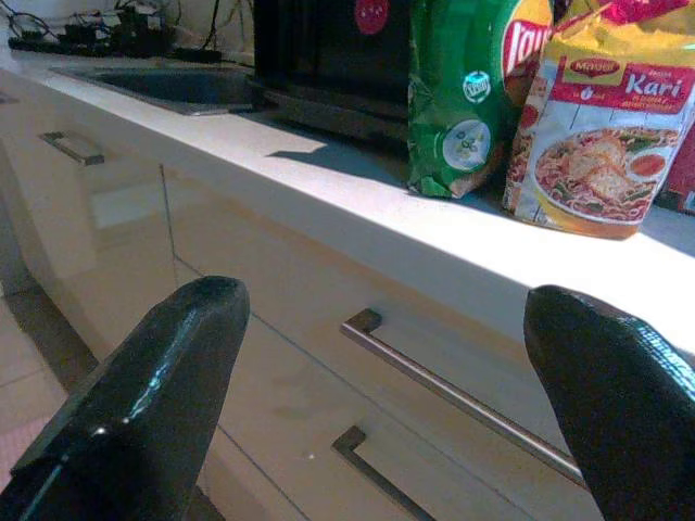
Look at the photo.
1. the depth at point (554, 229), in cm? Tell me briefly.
Point (554, 229) lies at roughly 29.2 centimetres from the camera.
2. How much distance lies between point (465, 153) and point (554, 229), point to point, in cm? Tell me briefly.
The estimated distance from point (554, 229) to point (465, 153) is 7.8 centimetres.
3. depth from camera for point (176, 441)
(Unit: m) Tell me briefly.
Measured from the camera, point (176, 441) is 0.067 metres away.
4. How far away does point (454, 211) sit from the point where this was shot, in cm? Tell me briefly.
Point (454, 211) appears at a camera distance of 30.8 centimetres.
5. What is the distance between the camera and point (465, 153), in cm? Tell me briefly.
The distance from the camera to point (465, 153) is 30.6 centimetres.
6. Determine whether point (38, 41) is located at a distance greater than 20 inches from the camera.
Yes.
